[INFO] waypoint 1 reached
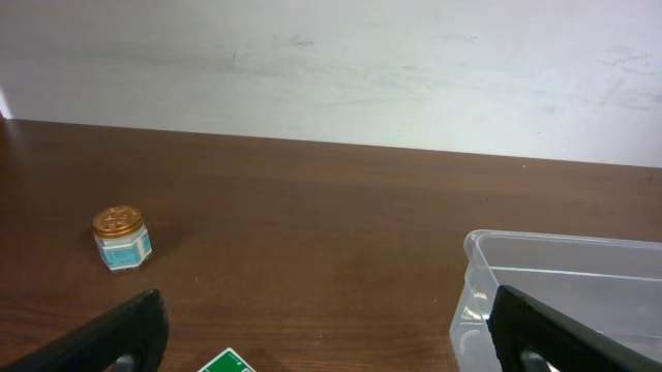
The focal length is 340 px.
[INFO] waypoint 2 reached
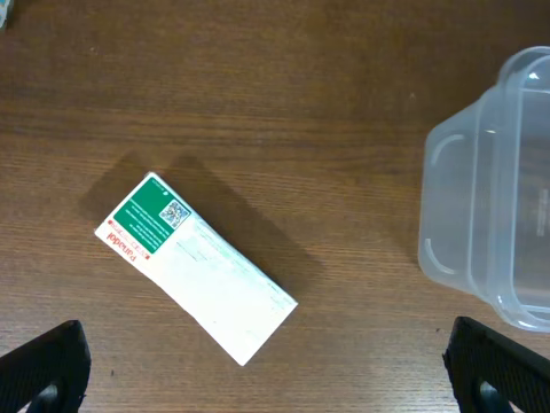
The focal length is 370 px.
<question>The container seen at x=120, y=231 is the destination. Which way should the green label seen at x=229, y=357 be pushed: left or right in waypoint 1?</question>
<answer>Left.</answer>
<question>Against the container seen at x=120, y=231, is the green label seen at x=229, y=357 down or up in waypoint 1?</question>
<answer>Down.</answer>
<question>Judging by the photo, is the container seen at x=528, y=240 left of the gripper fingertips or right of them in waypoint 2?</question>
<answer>Right.</answer>
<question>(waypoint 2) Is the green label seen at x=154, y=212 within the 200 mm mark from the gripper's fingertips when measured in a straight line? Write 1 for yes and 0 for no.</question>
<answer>1</answer>
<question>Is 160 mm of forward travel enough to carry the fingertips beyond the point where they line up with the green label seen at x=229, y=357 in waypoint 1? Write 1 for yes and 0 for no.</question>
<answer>1</answer>
